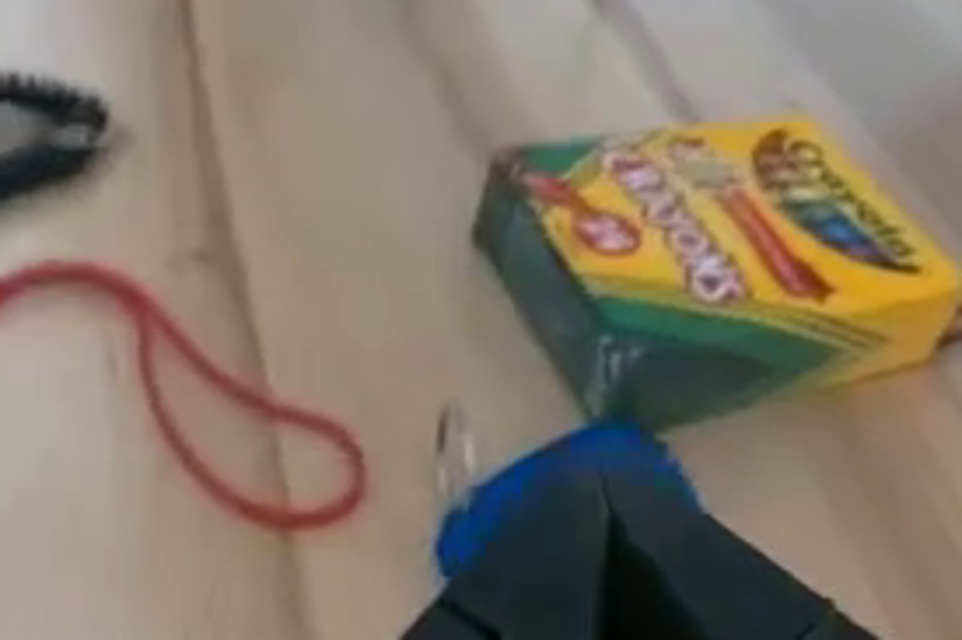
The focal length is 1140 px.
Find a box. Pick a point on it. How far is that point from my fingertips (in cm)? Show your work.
Where the fingertips would meet: pixel (619, 511), depth: about 10.9 cm
Box: pixel (711, 264), depth: about 25.6 cm
Forward = object depth - fingertip depth = 25.6 - 10.9 = 14.7 cm
Right of the fingertips: about 3.5 cm
Down from the fingertips: about -3.1 cm
Straight-line distance = sqrt(forward^2 + right^2 + down^2) = sqrt(14.7^2 + 3.5^2 + (-3.1)^2) = 15.4 cm
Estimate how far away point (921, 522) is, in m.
0.250
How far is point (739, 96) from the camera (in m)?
0.367
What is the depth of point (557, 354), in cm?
25.8
